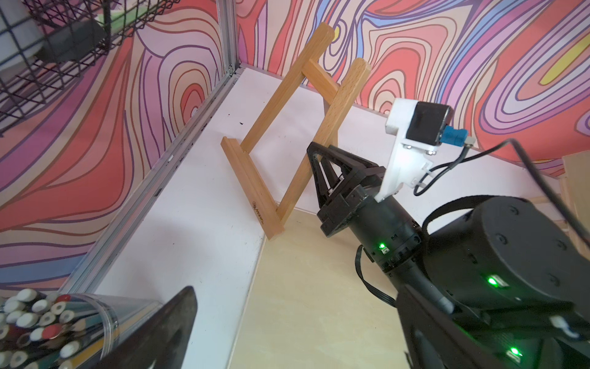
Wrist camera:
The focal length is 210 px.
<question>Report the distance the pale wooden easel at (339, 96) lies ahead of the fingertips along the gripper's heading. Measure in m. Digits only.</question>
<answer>0.203</answer>
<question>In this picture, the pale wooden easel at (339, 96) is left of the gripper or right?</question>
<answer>right</answer>
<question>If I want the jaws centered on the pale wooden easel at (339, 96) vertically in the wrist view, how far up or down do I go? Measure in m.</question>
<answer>0.061 up</answer>
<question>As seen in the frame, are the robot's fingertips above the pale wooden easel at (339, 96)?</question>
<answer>no</answer>
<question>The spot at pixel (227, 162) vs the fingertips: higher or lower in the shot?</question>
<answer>higher</answer>
